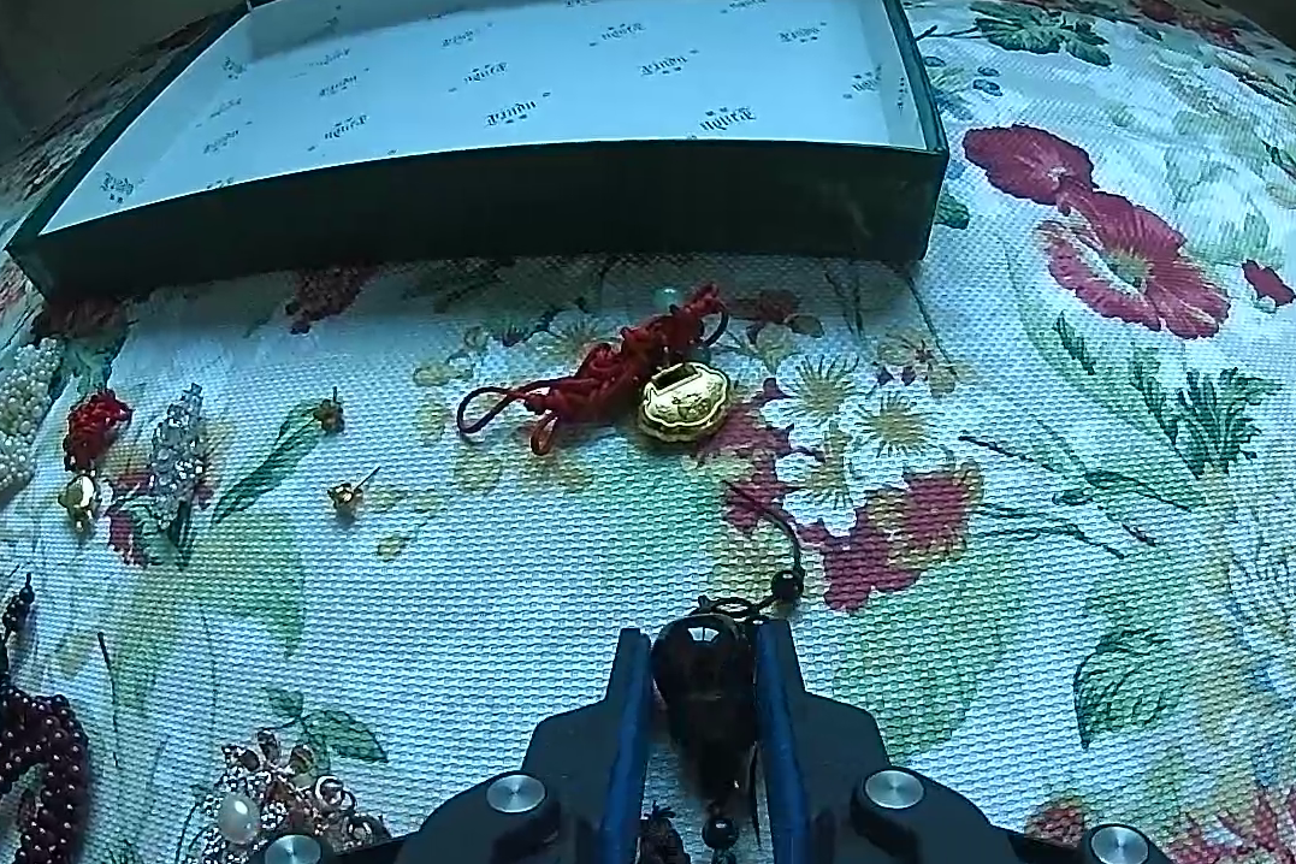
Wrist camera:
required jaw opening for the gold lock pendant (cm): 1.8
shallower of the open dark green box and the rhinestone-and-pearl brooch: rhinestone-and-pearl brooch
